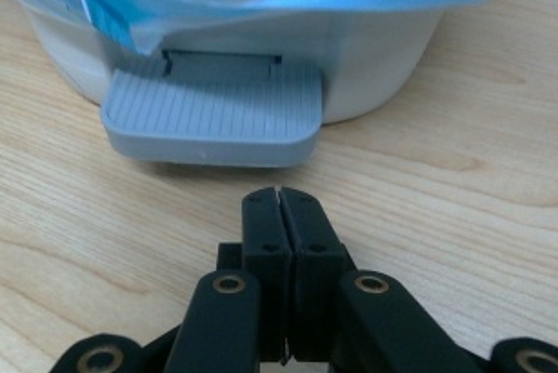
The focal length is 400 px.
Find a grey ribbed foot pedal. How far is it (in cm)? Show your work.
Location: (211, 120)
Opposite edges: (104, 103), (320, 116)
Size in pixels = sqrt((320 - 104)**2 + (116 - 103)**2) = 216 px
Real size ~ 6.6 cm
Depth = focal length * real size / size in pixels = 400 * 6.6 / 216 = 12.2 cm
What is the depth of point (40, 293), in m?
0.118
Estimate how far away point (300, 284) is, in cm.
7.6
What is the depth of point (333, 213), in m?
0.135
